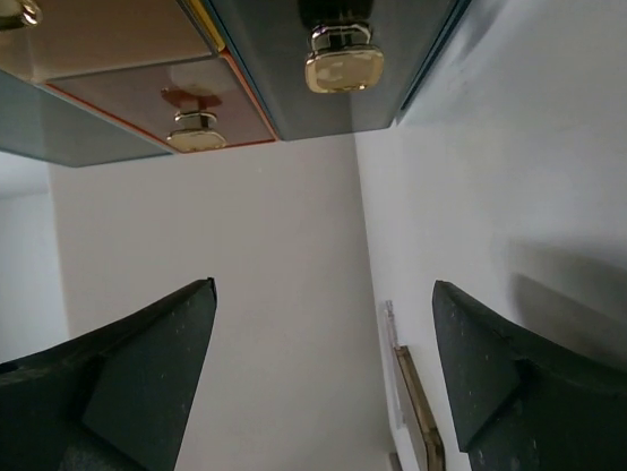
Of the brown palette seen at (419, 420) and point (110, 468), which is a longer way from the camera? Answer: the brown palette seen at (419, 420)
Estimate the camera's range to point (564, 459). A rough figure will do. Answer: 6 cm
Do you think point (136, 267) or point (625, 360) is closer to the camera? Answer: point (625, 360)
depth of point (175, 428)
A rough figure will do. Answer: 12 cm
